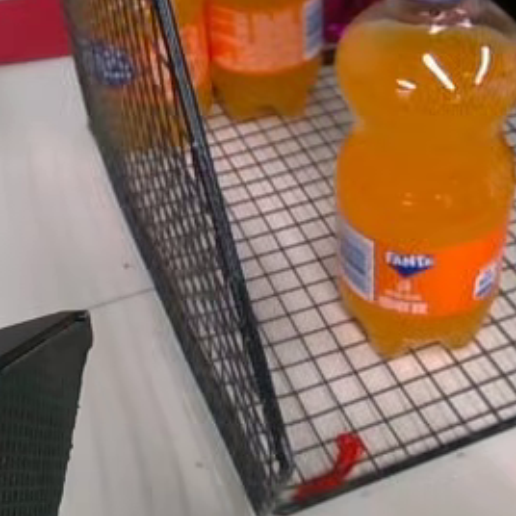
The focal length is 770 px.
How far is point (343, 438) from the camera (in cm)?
27.4
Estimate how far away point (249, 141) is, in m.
0.407
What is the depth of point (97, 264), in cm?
34.1
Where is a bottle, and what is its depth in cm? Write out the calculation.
Location: (424, 154)
Opposite edges: (352, 129), (506, 132)
Size in the image = √((506 - 352)² + (132 - 129)²) = 154 px
Real size ≈ 4.9 cm
Depth = focal length · real size / size in the image = 770 · 4.9 / 154 = 24.5 cm
